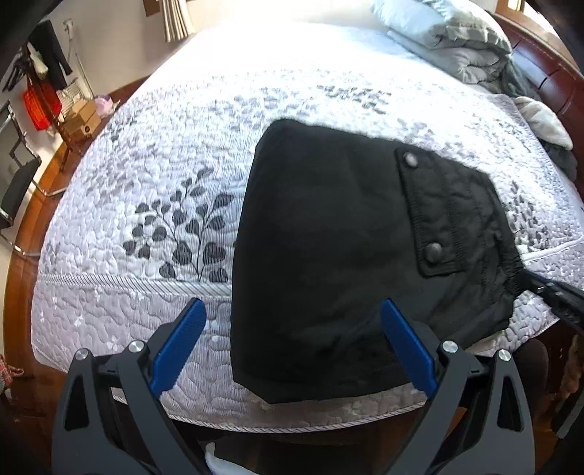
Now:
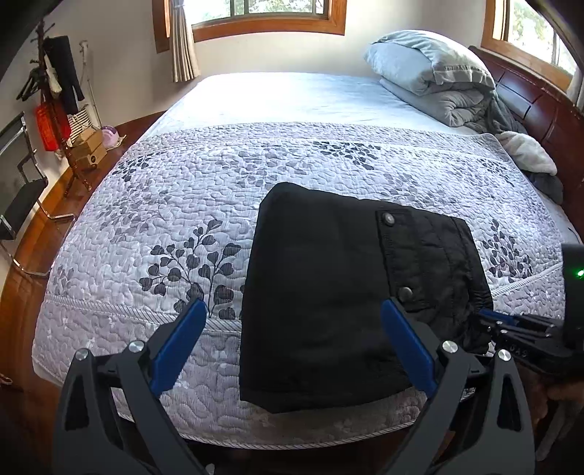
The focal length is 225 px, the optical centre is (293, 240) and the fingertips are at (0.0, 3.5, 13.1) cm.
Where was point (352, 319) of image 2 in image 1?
[372, 284]
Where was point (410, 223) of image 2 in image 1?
[435, 168]
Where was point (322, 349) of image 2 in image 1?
[334, 324]
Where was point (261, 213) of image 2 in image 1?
[257, 153]
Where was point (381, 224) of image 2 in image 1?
[403, 166]
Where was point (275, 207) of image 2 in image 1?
[274, 143]
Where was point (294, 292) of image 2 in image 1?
[296, 248]
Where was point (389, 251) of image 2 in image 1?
[415, 198]
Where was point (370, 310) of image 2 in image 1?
[393, 271]
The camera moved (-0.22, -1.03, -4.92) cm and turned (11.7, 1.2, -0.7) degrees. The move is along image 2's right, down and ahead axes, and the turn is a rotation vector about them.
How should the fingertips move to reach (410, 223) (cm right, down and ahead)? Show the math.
Match in image 1: (435, 168)
Lens distortion: too large to triangulate
Depth by eye ≈ 24.4 cm
Right of the camera ≈ 14.0 cm
Down from the camera ≈ -2.0 cm
From the fingertips = (right, down, depth) - fingertips = (14.0, -2.0, 24.4) - (0.0, 3.5, 13.1) = (14.0, -5.5, 11.3) cm
Between the fingers? no
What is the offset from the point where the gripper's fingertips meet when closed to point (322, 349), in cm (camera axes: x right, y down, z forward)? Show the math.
Match in image 1: (334, 324)
Lens distortion: too large to triangulate
Depth by eye ≈ 17.2 cm
Right of the camera ≈ 2.4 cm
Down from the camera ≈ 9.1 cm
From the fingertips = (right, down, depth) - fingertips = (2.4, 9.1, 17.2) - (0.0, 3.5, 13.1) = (2.4, 5.6, 4.1) cm
Between the fingers? no
